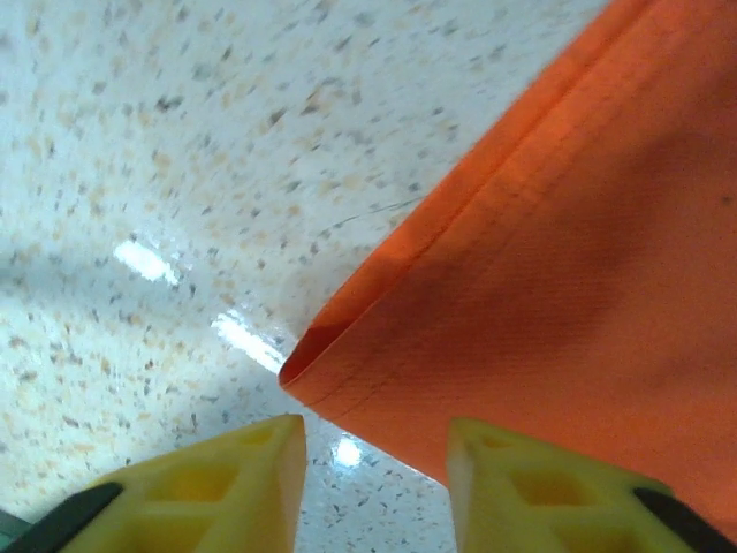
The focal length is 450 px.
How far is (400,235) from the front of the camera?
0.405 ft

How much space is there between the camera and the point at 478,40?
111mm

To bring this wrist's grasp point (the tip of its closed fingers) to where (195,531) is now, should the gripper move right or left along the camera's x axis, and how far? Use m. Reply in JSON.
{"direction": "left", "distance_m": 0.024}

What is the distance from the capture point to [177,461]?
7.0 cm

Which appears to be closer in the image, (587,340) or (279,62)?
(279,62)

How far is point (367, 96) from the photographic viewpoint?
0.371ft

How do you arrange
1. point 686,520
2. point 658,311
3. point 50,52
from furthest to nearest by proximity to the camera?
point 658,311 > point 50,52 > point 686,520

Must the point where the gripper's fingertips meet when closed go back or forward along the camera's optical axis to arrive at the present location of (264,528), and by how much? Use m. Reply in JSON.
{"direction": "back", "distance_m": 0.027}

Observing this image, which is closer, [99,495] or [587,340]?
[99,495]

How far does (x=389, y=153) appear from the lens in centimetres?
11.8

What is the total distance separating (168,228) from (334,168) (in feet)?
0.155

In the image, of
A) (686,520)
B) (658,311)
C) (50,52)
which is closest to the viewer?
(686,520)

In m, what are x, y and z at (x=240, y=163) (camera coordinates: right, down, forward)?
(-0.033, -0.029, 0.116)

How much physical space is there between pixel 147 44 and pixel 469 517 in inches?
4.83

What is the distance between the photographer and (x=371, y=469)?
0.487 ft

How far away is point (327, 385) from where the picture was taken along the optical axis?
0.127m

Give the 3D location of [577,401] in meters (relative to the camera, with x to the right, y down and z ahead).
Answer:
(0.068, 0.041, 0.145)

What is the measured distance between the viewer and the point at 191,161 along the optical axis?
0.115m

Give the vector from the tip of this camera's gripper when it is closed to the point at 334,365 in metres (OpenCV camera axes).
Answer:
(-0.011, -0.009, 0.033)

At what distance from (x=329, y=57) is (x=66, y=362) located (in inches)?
4.41

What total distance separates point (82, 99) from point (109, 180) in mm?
20

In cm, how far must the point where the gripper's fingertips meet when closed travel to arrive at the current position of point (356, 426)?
4.3

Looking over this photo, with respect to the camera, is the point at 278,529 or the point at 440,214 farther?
the point at 440,214

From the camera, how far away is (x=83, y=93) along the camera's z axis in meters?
0.108

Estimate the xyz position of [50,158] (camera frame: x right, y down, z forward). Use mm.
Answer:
(-80, -30, 112)

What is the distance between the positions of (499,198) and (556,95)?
30 mm

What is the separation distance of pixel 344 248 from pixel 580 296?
71 millimetres
